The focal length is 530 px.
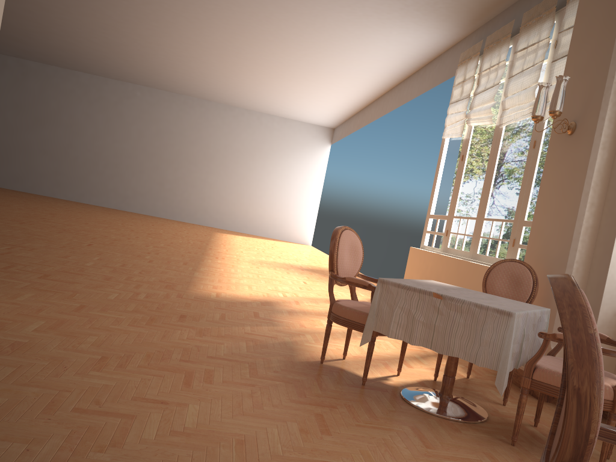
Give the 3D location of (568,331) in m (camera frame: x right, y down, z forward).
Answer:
(0.44, 0.16, 0.91)

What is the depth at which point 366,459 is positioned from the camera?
7.28ft

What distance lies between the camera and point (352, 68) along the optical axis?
10.6m

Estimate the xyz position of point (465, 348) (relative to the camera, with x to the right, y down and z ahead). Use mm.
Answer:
(810, 567, 2737)

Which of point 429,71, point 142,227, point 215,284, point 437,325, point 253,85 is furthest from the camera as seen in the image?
point 253,85

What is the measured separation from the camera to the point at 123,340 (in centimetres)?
321

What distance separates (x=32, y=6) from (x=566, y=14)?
32.8 feet

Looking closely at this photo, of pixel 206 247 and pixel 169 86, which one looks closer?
pixel 206 247

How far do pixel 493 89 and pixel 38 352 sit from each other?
220 inches

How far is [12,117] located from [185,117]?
519 centimetres

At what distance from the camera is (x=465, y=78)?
725 centimetres

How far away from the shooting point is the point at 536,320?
2.95 meters

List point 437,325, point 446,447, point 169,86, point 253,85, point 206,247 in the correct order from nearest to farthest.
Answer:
point 446,447 < point 437,325 < point 206,247 < point 253,85 < point 169,86

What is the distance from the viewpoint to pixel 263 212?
17701mm

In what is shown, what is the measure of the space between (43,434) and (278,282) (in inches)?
209

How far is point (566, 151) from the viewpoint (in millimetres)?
3926

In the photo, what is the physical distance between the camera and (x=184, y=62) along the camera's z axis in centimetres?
1275

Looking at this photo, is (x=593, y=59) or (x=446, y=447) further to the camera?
(x=593, y=59)

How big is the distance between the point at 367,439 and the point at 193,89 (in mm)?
14971

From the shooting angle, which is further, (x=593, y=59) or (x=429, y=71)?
(x=429, y=71)

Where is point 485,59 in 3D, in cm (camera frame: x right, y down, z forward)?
(225, -225, 674)

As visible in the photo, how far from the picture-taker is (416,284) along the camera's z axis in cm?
308

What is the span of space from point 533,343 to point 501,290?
0.91 m
